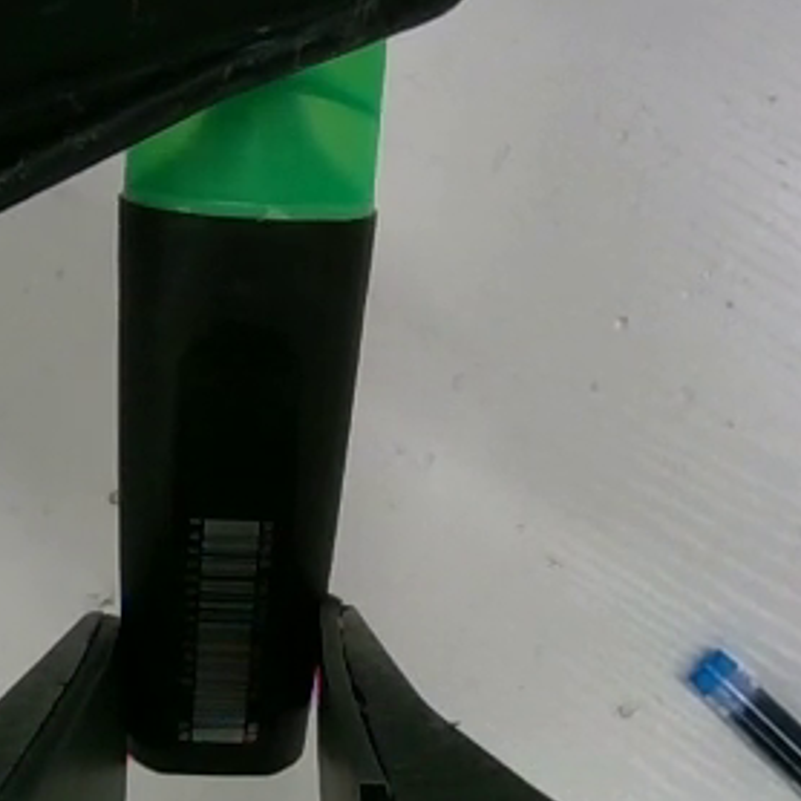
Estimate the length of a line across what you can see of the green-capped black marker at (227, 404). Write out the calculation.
Actual span ~ 2.5 cm
Edges: (123, 397), (350, 413)
Span in the image = sqrt((350 - 123)**2 + (413 - 397)**2) = 228 px
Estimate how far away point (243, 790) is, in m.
0.273
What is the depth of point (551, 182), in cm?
24.3
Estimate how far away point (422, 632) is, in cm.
25.6
